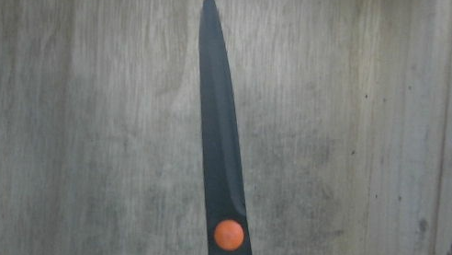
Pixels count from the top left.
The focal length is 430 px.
Quick one: depth of the orange pivot at x=229, y=234?

5.8 in.

Determine the physical width of the orange pivot at x=229, y=234.

0.4 in.

